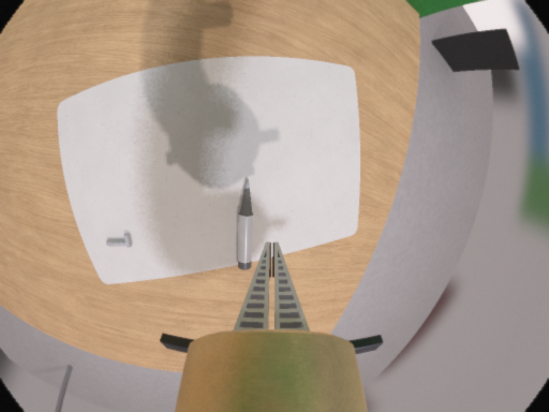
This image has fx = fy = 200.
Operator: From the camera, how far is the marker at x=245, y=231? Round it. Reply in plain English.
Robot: Its depth is about 9 in.
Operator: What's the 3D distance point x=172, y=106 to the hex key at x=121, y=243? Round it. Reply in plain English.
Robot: Straight line: 6 in.
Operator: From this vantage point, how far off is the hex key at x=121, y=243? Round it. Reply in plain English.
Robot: It's 7 in away.
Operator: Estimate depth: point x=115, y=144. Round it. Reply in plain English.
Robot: Approximately 6 in.
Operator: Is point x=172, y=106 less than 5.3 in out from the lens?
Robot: No.
